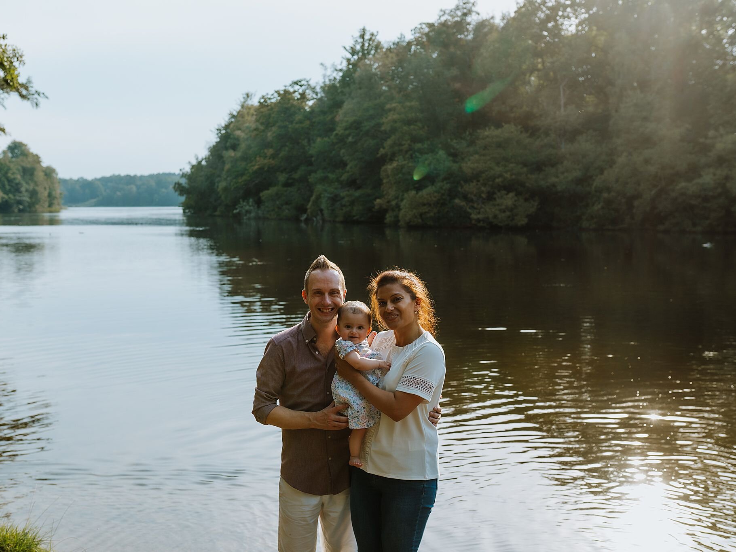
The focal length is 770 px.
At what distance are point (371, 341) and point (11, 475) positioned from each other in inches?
155

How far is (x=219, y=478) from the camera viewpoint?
591 centimetres

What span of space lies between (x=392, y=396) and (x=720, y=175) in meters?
34.8

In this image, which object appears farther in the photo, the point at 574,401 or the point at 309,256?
the point at 309,256

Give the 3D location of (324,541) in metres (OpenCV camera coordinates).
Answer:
(-0.19, 1.17, 3.39)

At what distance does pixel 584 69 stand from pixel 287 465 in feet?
144

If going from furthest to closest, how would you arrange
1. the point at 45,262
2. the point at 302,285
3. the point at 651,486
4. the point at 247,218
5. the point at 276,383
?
1. the point at 247,218
2. the point at 45,262
3. the point at 302,285
4. the point at 651,486
5. the point at 276,383

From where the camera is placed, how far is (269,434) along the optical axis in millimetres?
6929

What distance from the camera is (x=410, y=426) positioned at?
3051 millimetres

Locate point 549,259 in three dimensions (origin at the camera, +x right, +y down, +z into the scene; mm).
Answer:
(5570, -495, 23835)

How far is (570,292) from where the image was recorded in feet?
53.3

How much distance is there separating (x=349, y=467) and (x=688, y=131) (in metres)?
37.9

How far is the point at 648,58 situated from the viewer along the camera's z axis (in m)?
38.9

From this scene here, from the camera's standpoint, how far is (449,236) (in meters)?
36.6

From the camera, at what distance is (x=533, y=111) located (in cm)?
4457

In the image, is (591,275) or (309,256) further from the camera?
(309,256)

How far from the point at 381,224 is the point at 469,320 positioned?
3908 centimetres

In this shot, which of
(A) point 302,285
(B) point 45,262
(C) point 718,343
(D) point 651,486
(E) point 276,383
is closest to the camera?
(E) point 276,383

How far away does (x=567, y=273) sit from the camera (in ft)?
64.9

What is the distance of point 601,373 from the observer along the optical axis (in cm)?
916

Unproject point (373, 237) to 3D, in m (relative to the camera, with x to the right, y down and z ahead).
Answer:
(0.27, -1.77, 35.67)

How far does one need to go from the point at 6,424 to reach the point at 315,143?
51.4 metres
